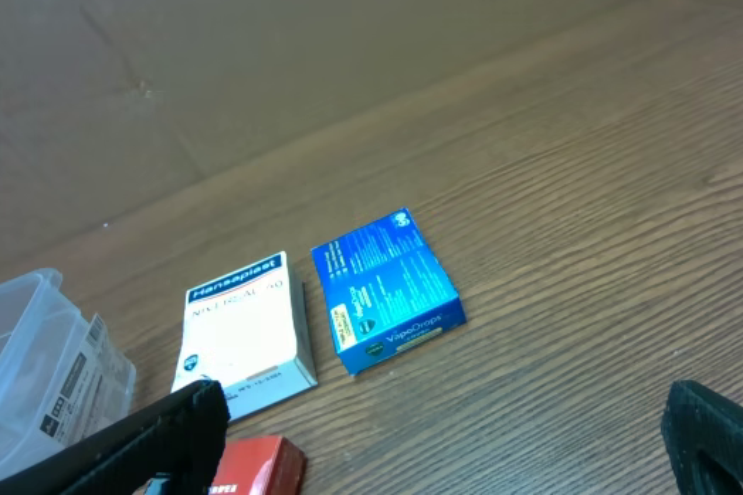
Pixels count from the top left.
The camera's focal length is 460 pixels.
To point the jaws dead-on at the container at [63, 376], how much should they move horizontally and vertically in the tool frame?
Left by 22.2 centimetres, down by 11.5 centimetres
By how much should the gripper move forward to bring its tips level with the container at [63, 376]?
13.7 centimetres
